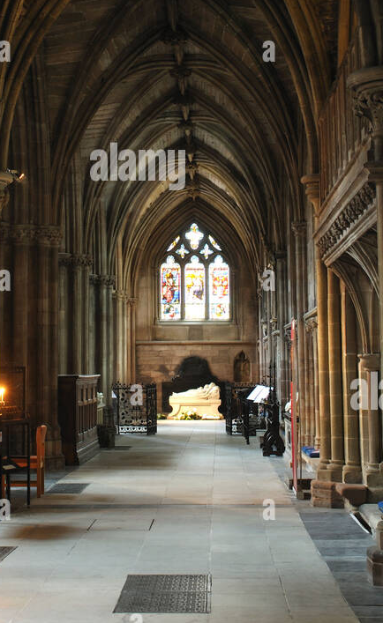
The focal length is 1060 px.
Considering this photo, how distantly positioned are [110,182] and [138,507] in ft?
63.6

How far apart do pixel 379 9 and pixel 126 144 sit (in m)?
19.8

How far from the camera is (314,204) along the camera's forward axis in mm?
16017

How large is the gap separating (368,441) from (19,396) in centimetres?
817

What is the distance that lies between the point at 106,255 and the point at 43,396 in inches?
565

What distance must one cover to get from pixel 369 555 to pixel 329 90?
7.75 metres

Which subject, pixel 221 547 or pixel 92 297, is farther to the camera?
pixel 92 297

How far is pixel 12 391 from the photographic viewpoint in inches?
765

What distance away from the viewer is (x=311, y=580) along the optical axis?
901cm

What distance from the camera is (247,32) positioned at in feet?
66.9

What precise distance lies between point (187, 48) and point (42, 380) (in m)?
9.09

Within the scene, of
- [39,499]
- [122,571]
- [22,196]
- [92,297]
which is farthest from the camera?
[92,297]

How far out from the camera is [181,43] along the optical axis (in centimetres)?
2337

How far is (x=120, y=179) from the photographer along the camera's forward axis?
3213cm

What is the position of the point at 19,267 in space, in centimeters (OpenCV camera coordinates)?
(-325, -83, 1989)

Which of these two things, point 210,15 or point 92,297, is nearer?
point 210,15

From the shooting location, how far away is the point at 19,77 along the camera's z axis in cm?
1574

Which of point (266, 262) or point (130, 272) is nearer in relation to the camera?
point (266, 262)

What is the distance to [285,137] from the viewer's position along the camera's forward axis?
20.4 meters

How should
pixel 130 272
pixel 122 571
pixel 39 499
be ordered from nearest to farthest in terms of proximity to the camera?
pixel 122 571 → pixel 39 499 → pixel 130 272

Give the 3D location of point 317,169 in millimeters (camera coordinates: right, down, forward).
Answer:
(1879, -2123, 15772)

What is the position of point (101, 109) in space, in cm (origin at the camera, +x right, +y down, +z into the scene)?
(-224, -501, 2584)

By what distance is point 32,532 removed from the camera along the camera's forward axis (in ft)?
37.8
